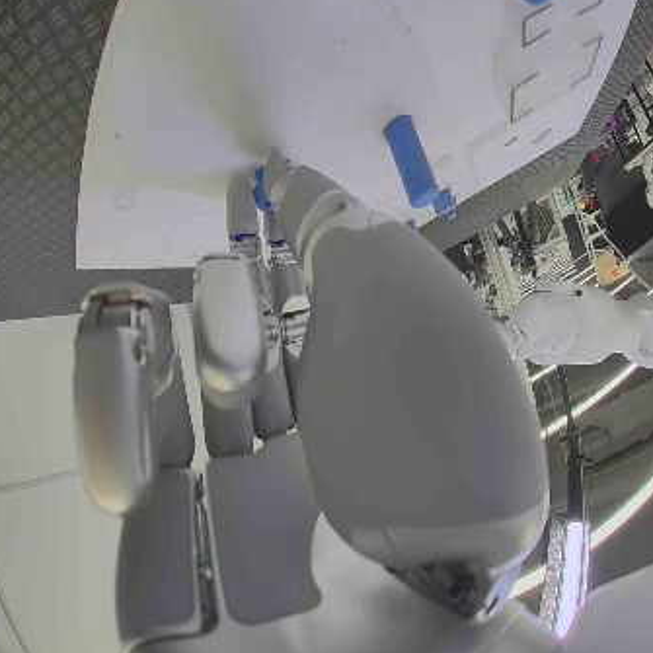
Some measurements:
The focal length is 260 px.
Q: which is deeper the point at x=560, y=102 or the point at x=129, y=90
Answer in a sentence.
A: Checking the point at x=560, y=102 against the point at x=129, y=90, the farther from the camera turns out to be the point at x=560, y=102.
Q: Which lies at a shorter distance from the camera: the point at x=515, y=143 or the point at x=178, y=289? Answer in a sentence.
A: Between the point at x=515, y=143 and the point at x=178, y=289, the lens is nearest to the point at x=515, y=143.
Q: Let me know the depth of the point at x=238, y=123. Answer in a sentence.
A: The range from the camera to the point at x=238, y=123 is 3.8in.
